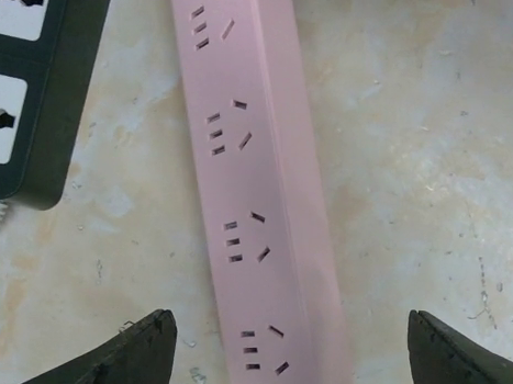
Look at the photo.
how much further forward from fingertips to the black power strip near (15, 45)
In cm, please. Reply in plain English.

Ignoring sideways offset, the black power strip near (15, 45) is ahead of the fingertips along the gripper's axis by 10.1 cm.

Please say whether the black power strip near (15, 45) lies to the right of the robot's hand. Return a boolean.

False

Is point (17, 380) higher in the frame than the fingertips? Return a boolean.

False.

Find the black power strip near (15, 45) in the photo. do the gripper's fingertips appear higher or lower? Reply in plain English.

The gripper's fingertips are lower in the photo.

